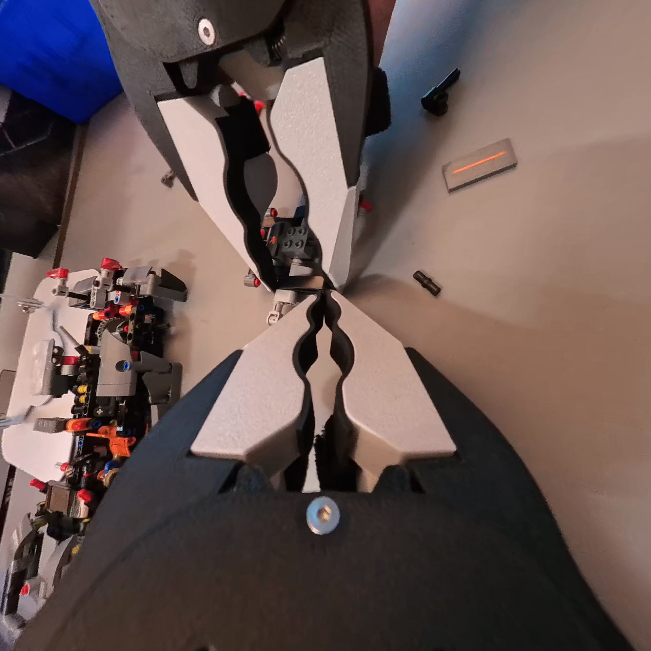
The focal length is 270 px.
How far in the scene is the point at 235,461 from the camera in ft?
0.203

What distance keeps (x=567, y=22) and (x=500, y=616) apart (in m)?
0.239

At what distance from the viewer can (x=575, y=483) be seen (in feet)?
0.360

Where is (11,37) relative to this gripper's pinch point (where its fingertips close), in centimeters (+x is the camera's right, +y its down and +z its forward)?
(-33.0, -28.7, 13.5)

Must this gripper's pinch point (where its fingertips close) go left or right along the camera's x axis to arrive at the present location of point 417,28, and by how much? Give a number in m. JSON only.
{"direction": "right", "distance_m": 0.059}

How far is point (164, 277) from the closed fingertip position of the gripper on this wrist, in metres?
0.145

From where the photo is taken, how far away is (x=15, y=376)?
350mm

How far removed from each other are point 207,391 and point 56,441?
335mm

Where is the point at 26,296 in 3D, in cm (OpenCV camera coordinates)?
(-42.6, -4.2, 38.9)

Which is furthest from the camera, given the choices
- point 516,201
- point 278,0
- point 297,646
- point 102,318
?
point 102,318

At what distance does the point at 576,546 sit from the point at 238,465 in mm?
137

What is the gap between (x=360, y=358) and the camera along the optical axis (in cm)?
9.1

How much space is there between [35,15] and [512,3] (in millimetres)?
431

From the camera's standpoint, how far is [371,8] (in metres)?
0.103

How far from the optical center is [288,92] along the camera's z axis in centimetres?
9.6

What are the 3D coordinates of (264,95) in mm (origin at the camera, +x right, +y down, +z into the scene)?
(-27, -102, 122)

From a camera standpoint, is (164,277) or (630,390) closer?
(630,390)

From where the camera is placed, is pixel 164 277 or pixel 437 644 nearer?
pixel 437 644

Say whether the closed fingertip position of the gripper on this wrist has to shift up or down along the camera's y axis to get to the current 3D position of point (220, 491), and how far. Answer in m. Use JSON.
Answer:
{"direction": "down", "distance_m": 0.050}

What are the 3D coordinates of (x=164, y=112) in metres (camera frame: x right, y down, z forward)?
(-0.066, -0.088, 0.112)

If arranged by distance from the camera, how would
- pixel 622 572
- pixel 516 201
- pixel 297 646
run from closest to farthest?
pixel 297 646
pixel 622 572
pixel 516 201

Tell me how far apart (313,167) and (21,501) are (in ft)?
1.515

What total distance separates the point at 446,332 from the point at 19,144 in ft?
1.794

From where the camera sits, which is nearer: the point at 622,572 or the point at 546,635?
the point at 546,635

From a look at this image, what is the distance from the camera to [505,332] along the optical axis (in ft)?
0.423

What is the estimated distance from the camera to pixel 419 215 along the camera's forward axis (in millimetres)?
156

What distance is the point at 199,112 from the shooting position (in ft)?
0.358
